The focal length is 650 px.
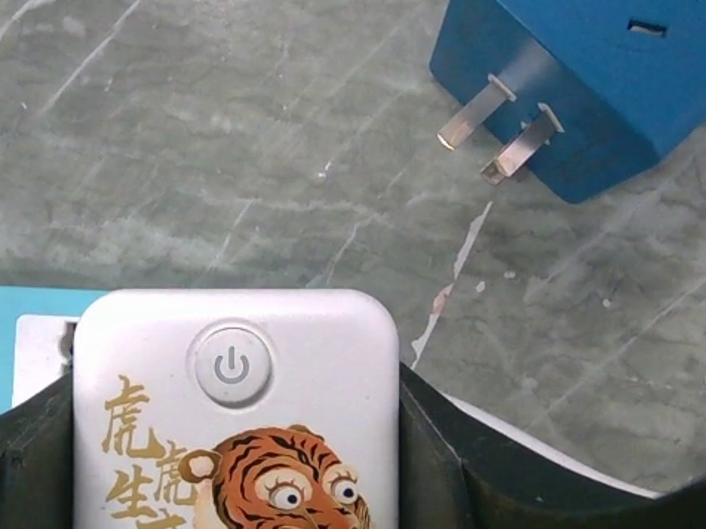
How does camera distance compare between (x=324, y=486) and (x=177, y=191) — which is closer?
(x=324, y=486)

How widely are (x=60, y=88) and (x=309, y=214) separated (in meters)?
0.085

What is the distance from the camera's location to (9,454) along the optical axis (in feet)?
0.273

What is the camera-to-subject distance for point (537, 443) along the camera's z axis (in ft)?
0.612

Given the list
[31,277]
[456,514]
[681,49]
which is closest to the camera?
[456,514]

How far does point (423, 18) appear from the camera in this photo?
7.65 inches

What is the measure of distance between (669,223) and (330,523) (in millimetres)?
142

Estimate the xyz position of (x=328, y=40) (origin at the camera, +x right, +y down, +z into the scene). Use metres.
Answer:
(-0.008, -0.066, 0.193)

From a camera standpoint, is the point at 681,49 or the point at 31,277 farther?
the point at 31,277

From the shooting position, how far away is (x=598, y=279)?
191mm

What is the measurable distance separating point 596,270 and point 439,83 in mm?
70

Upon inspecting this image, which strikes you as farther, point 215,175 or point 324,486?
point 215,175

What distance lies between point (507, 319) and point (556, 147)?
0.050 metres

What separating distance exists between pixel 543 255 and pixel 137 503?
13.6cm

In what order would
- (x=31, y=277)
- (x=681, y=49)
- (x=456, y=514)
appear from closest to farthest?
1. (x=456, y=514)
2. (x=681, y=49)
3. (x=31, y=277)

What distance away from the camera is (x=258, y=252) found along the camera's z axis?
7.38 inches

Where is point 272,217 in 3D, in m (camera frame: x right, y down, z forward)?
(-0.024, -0.014, 0.188)

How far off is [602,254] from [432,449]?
0.114m

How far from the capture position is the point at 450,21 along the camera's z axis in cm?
16.1

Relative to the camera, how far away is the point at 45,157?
7.35 inches

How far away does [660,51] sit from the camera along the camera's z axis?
134mm

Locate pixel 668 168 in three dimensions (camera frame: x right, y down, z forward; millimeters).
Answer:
(88, -27, 194)

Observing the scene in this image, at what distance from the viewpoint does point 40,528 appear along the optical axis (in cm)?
9.2
